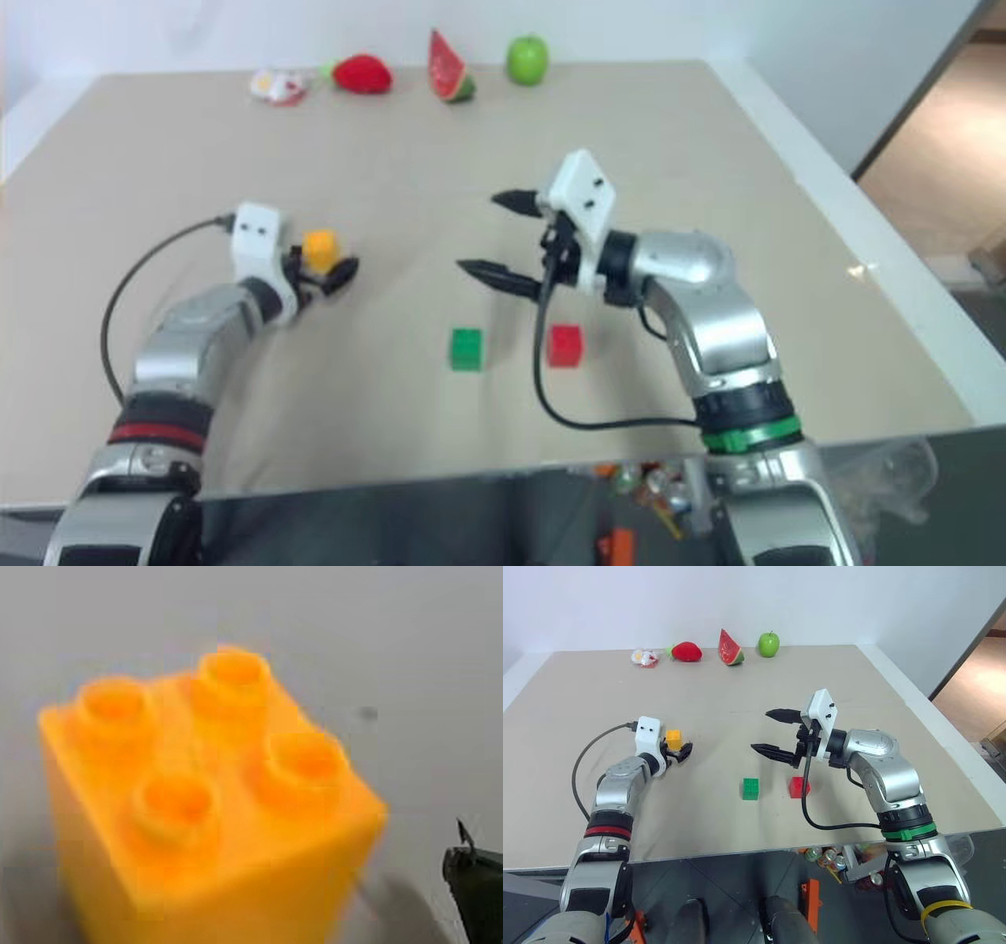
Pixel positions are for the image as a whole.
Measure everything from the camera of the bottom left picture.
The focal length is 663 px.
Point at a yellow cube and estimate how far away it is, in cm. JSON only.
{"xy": [206, 841], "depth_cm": 7.3}
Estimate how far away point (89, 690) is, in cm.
8.7
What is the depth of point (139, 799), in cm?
7.3
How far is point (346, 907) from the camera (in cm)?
10.6
